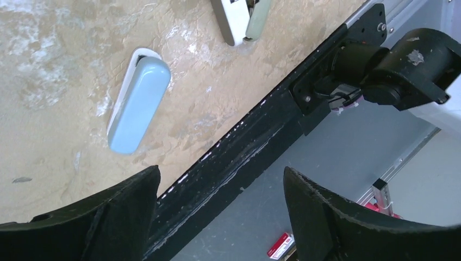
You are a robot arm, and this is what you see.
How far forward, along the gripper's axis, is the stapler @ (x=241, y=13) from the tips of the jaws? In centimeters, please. Estimated 17.2 centimeters.
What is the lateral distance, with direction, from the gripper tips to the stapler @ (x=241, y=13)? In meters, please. From here, 0.016 meters to the right.
